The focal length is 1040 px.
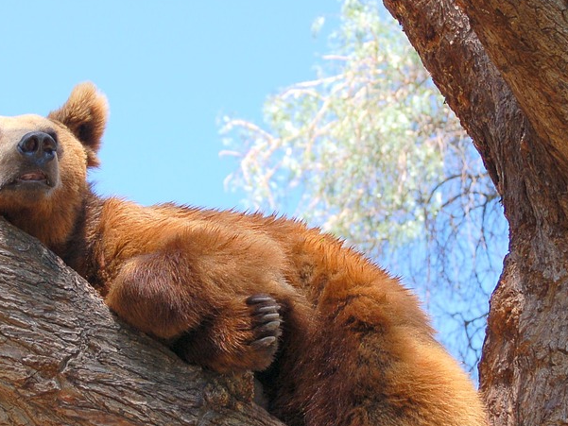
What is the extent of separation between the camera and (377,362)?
12.9ft

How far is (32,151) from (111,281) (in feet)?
2.09

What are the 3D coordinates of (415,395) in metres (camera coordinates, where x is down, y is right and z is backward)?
(0.67, 0.48, -3.82)

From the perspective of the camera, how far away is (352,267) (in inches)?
170

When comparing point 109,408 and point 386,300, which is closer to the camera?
point 109,408

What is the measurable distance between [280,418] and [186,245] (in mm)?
787

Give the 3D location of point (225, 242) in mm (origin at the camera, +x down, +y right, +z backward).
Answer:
(114, -228, -4007)

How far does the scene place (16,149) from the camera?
4.31m

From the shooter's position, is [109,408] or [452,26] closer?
[109,408]

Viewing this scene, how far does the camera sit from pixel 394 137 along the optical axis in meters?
9.18

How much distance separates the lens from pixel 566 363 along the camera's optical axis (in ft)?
12.7

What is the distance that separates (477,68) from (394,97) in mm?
5231

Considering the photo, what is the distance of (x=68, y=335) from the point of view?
11.4 feet

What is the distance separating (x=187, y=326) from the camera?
12.0 feet

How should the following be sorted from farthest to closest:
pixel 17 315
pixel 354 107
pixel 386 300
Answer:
pixel 354 107 > pixel 386 300 > pixel 17 315

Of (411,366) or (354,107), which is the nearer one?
(411,366)

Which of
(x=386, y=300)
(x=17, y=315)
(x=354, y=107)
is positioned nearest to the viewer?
(x=17, y=315)

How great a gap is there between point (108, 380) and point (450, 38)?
2.20 metres

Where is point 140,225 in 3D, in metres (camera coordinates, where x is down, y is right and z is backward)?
(0.05, -0.62, -4.43)

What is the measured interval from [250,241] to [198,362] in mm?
605

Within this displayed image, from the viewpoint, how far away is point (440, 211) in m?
8.91

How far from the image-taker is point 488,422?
4.05 metres

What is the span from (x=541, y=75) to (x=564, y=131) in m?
0.24
